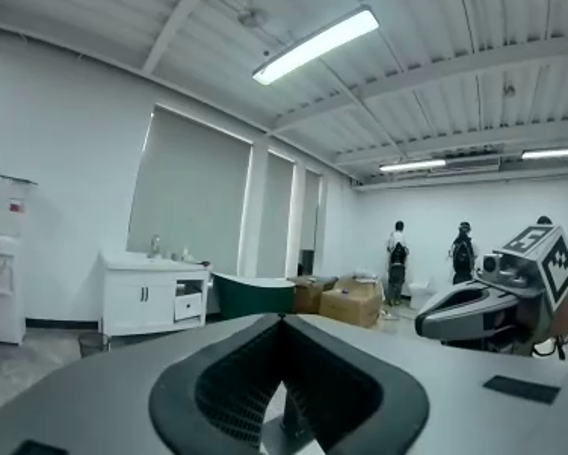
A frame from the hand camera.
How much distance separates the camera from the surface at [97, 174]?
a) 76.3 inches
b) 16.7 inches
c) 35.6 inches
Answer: a)
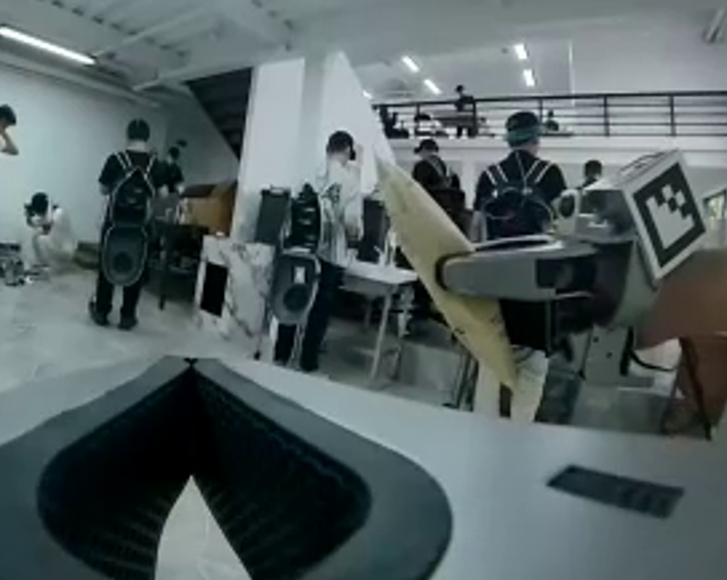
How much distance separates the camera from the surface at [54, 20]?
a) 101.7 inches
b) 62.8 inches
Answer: a)
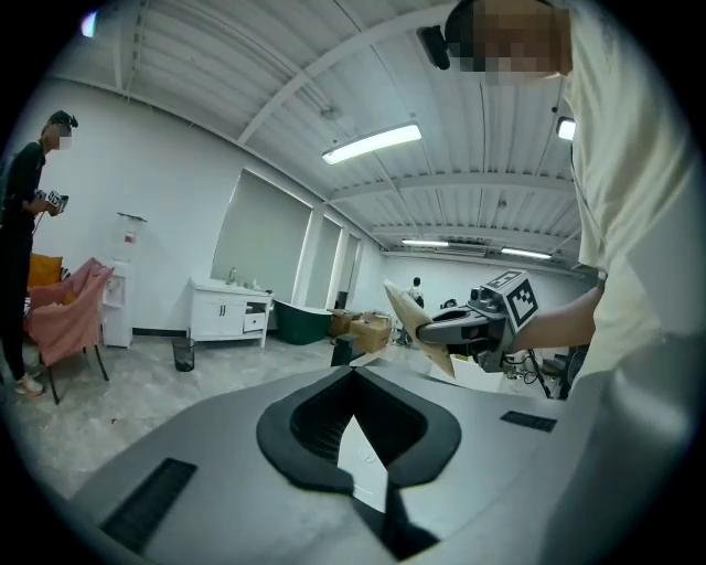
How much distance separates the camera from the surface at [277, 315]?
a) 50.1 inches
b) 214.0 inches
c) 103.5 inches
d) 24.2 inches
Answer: c)
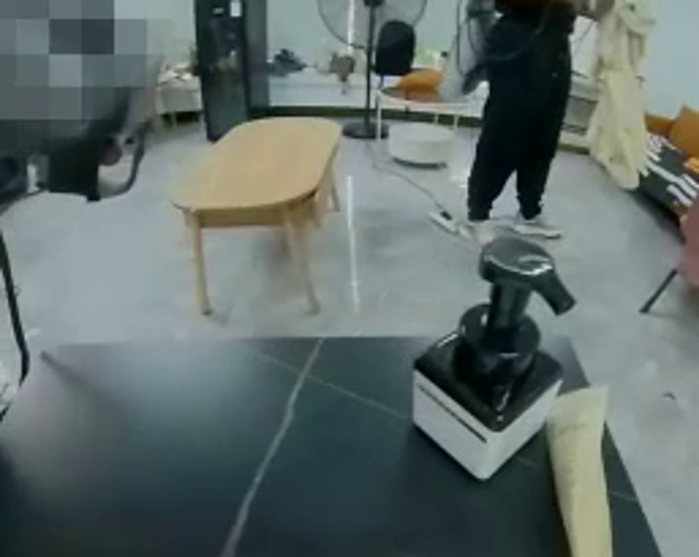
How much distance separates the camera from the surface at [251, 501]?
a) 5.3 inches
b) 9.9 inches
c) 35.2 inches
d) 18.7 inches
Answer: b)
